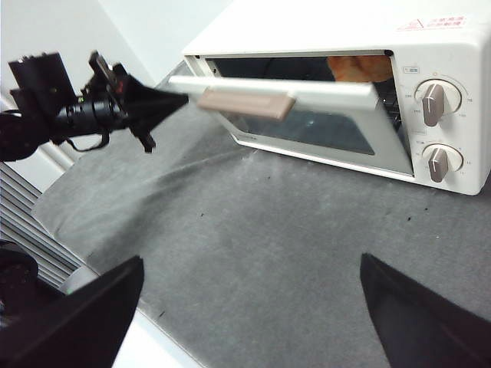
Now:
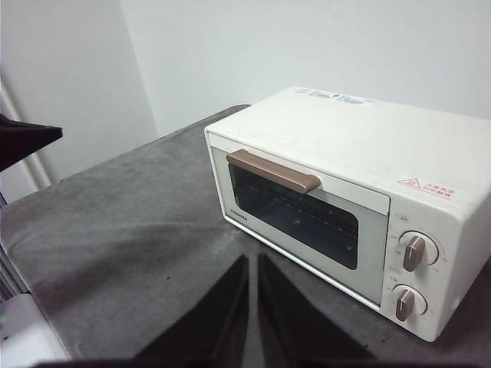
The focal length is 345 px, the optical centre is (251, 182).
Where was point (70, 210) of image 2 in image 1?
[95, 183]
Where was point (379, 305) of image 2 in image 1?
[413, 175]
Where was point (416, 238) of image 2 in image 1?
[432, 86]
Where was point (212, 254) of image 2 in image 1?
[237, 181]
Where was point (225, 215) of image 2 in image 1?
[237, 140]
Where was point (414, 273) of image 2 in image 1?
[439, 126]
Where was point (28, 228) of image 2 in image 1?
[65, 210]
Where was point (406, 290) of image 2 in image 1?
[437, 149]
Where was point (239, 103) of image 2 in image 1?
hidden
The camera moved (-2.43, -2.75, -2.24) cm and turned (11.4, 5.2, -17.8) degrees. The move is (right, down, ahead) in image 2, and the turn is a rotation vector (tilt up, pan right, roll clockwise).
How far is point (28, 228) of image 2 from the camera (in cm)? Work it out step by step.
In image 1: (65, 210)
Lens distortion: small
Corrected for the turn = (65, 210) rotated by (-11.4, -5.2, 17.8) degrees = (8, 215)
Parallax in x = 8 - 28 = -20 px
Pixels from centre = 8 - 251 = -243 px
Depth = (focal length × move right - pixels from centre × move ahead) / parallax = (345 × (-2.43) - (-243) × (-2.24)) / (-20) = (-838.35 - 544.32) / (-20) = -1382.67 / (-20) = 69.1 cm
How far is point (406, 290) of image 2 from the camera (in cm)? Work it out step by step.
In image 1: (437, 149)
Lens distortion: small
Corrected for the turn = (437, 149) rotated by (-11.4, -5.2, 17.8) degrees = (392, 269)
Parallax in y = 269 - 290 = -21 px
Pixels from centre = 269 - 182 = 87 px
Depth = (focal length × move down - pixels from centre × move ahead) / parallax = (345 × (-2.75) - 87 × (-2.24)) / (-21) = (-948.75 - (-194.88)) / (-21) = -753.87 / (-21) = 35.9 cm
